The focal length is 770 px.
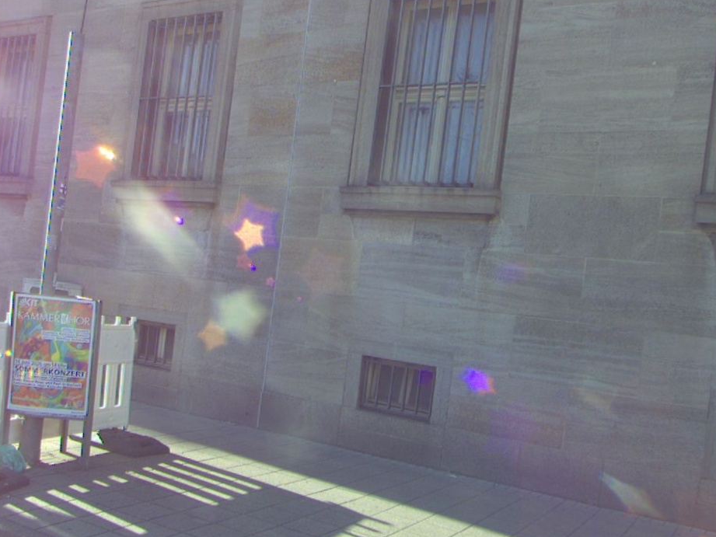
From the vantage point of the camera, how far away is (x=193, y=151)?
30.1ft

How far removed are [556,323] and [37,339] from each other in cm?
433

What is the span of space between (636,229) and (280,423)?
3999 millimetres

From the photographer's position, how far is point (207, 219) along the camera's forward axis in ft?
29.3

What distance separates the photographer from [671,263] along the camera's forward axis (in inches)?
255

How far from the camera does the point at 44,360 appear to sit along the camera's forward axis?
18.5ft

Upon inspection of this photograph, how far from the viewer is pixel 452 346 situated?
729 cm

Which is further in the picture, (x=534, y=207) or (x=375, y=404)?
(x=375, y=404)

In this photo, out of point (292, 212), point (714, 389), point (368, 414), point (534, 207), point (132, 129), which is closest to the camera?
point (714, 389)

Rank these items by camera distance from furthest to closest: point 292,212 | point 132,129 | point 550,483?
point 132,129 > point 292,212 > point 550,483

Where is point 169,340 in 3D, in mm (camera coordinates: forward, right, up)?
(9140, -2281, -839)

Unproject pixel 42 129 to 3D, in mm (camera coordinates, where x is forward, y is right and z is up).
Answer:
(10548, -4357, 1834)

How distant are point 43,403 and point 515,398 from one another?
4013 millimetres

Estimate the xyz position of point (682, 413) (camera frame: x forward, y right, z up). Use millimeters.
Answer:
(6273, 2627, -1137)

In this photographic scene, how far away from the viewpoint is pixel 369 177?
783cm

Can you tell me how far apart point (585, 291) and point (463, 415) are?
1.55 m

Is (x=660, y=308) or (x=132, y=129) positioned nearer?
(x=660, y=308)

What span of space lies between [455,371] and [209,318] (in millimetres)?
3061

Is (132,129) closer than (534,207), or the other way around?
(534,207)

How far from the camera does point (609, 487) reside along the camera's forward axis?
254 inches

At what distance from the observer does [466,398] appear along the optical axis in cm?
717

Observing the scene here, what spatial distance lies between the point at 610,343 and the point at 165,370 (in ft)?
17.2

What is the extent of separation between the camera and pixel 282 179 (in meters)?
8.47
